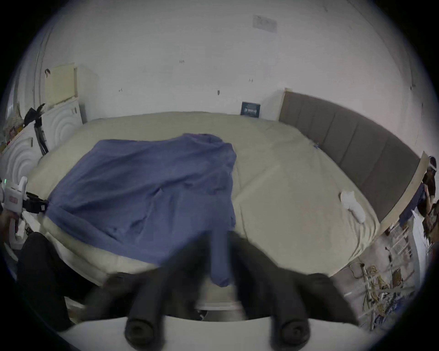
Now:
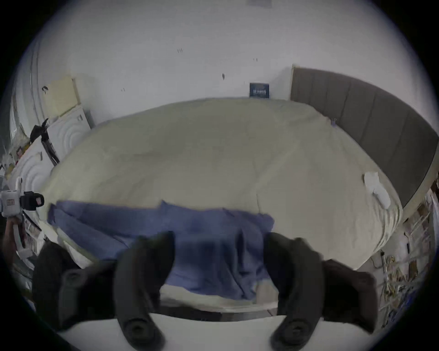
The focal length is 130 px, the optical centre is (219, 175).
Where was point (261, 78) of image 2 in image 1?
[254, 99]
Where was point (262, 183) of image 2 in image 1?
[245, 196]
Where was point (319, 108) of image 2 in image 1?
[304, 131]
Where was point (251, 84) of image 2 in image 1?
[243, 103]
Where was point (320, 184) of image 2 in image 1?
[298, 200]
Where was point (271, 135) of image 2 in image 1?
[256, 154]
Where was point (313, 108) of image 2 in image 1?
[298, 130]
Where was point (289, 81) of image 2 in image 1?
[279, 103]
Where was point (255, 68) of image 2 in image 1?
[249, 88]
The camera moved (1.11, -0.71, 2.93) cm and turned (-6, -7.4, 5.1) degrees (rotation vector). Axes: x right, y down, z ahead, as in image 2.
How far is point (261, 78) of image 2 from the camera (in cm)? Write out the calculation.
In image 1: (254, 99)
Lens distortion: too large to triangulate
Depth ~ 87.6 cm
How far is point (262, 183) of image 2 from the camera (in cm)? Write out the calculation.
In image 1: (245, 196)
Lens distortion: small
With the camera's turn undone = (245, 196) rotated by (6, 7.4, -5.1) degrees = (264, 180)
Disparity in y = 180 - 183 = -3 px, too small to triangulate
Depth ~ 26.9 cm
